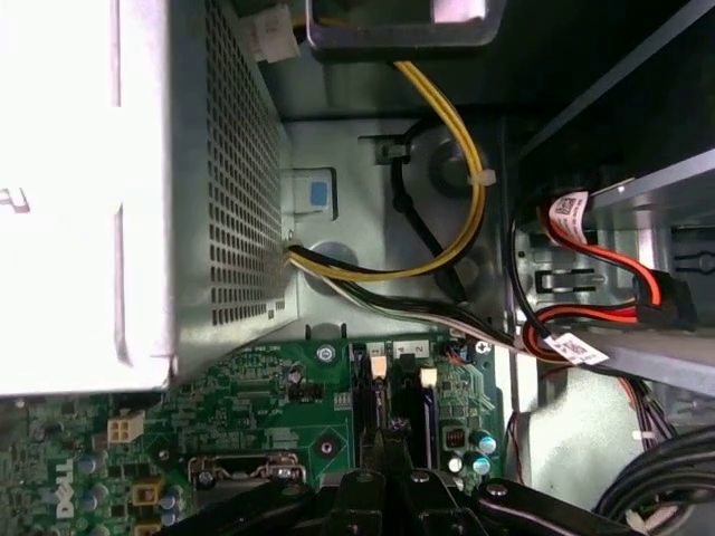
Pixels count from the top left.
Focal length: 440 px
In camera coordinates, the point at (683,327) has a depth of 13.0 cm.
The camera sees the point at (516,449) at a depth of 21.2 cm.
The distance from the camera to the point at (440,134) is 22.2 cm.
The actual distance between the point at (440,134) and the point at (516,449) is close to 15.9 cm.
